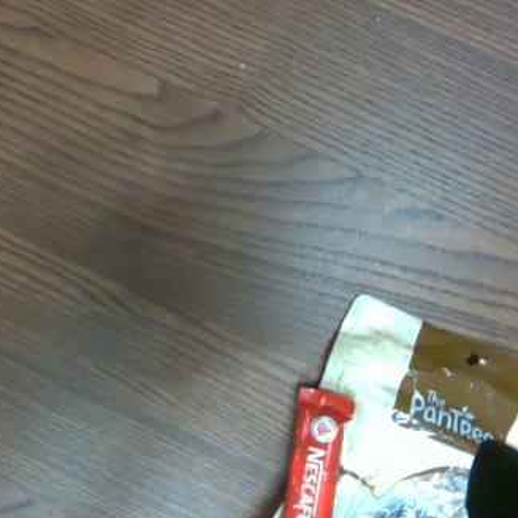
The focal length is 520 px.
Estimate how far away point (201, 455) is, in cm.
33.6
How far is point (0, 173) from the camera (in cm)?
32.1
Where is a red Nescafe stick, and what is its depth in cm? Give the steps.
Pixel: (323, 406)
Opposite edges: (288, 478), (334, 484)
Apparent size = √((334 − 288)² + (484 − 478)²) = 46 px
Physical size ≈ 2.7 cm
Depth = focal length × physical size / apparent size = 520 × 2.7 / 46 = 30.5 cm
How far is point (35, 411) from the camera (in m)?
0.340
